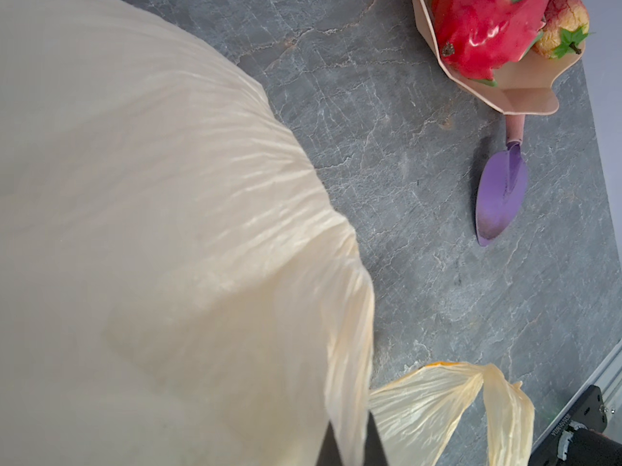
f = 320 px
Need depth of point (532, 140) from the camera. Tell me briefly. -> Estimated at 40.7 cm.
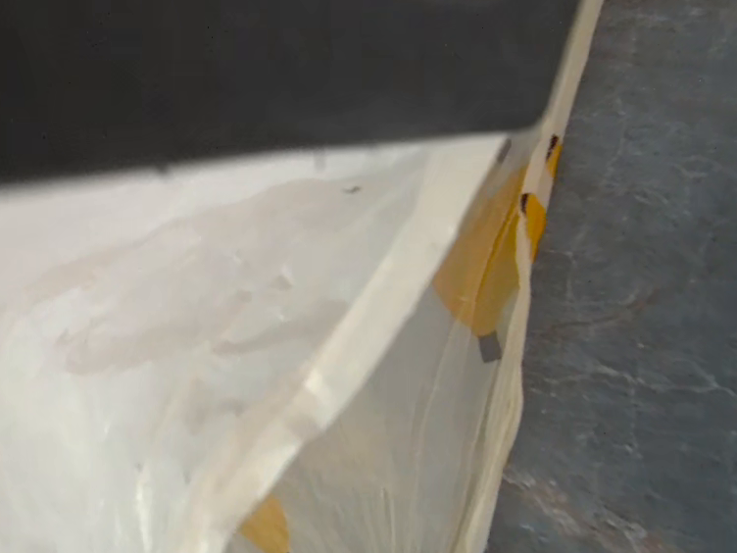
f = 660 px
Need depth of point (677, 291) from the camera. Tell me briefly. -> Estimated at 20.7 cm.
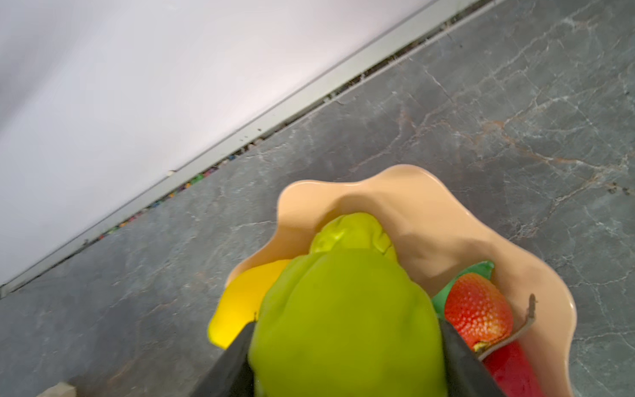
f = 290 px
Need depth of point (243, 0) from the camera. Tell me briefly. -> Estimated at 21.3 cm.
